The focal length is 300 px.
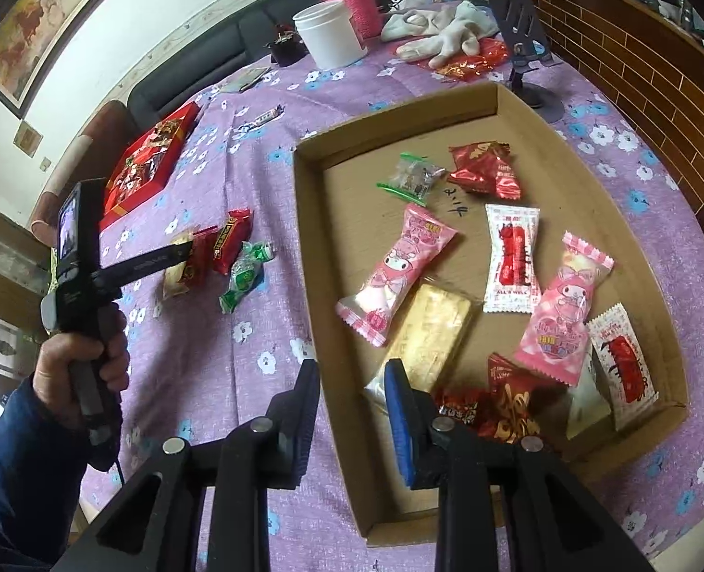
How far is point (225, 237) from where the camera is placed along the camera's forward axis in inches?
10.48

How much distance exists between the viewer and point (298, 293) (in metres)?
0.222

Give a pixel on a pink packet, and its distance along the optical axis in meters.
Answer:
(402, 265), 0.183 meters

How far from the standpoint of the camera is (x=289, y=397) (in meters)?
0.093

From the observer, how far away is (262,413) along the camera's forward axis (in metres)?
0.200

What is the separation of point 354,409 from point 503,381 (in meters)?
0.089

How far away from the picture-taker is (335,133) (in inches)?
9.50

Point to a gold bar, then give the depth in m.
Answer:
(431, 337), 0.168 m

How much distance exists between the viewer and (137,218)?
0.396m

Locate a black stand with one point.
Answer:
[527,53]

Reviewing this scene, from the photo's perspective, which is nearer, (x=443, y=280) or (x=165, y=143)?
(x=443, y=280)

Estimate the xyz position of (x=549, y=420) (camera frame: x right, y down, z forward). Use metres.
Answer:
(0.111, 0.075, 0.126)

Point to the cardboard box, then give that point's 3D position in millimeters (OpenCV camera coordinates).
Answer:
(309, 236), at (-31, -36, 212)

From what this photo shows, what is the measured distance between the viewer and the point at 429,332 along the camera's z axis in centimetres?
16.9

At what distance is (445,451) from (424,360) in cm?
9.6

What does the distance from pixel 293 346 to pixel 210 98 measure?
0.607m

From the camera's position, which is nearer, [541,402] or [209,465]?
[209,465]

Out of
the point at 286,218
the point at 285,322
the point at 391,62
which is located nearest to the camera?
the point at 285,322

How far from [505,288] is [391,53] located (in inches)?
15.34

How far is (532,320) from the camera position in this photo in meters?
0.144

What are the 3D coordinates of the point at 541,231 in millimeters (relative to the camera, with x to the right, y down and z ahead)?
(136, -40, 178)
